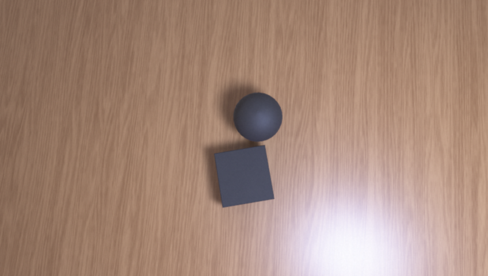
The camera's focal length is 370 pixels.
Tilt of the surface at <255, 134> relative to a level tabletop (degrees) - 55°
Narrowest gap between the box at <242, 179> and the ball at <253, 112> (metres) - 0.005 m
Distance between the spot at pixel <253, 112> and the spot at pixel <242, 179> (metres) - 0.077 m
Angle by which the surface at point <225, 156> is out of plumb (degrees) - 90°
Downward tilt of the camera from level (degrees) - 82°
